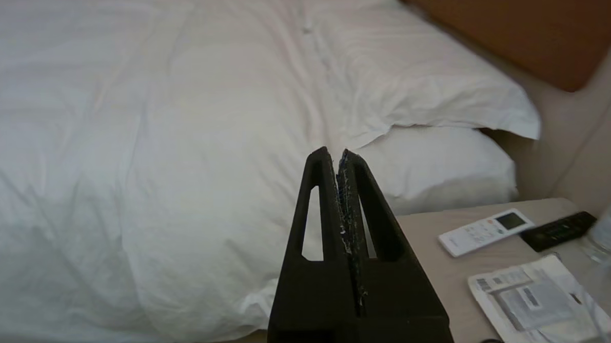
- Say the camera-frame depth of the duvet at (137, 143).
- 62.2 cm.
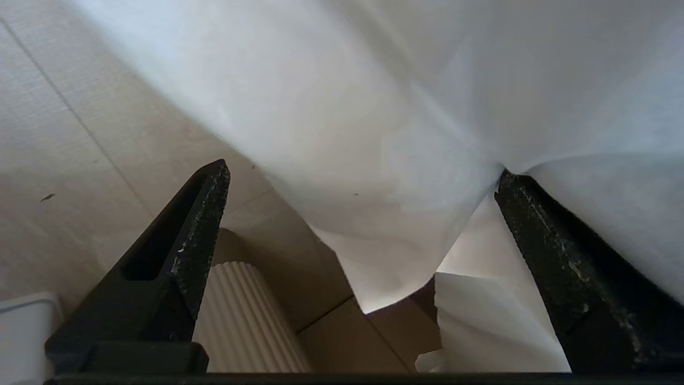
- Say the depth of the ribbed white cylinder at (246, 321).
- 39.5 cm.
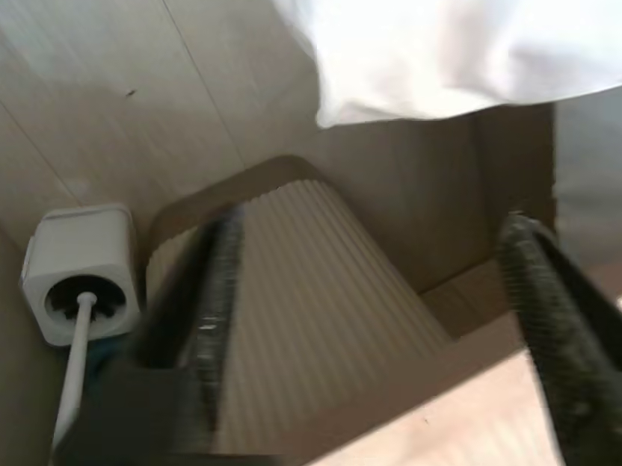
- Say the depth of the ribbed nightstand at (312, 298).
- 42.2 cm.
